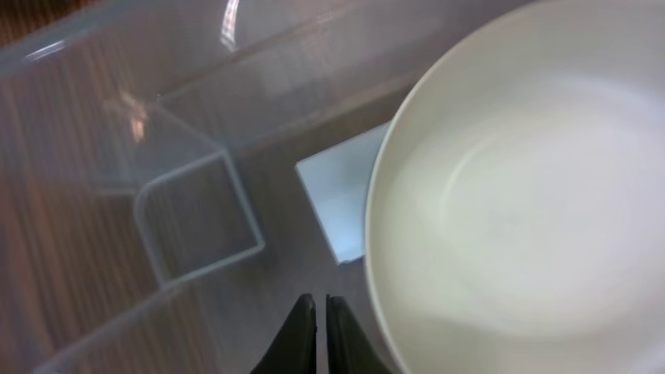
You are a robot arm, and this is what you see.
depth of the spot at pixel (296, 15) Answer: 8.8 in
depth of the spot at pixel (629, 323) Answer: 6.5 in
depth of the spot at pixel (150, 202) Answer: 9.0 in
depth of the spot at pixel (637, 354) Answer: 6.3 in
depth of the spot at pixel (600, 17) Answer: 5.3 in
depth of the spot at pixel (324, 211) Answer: 8.7 in
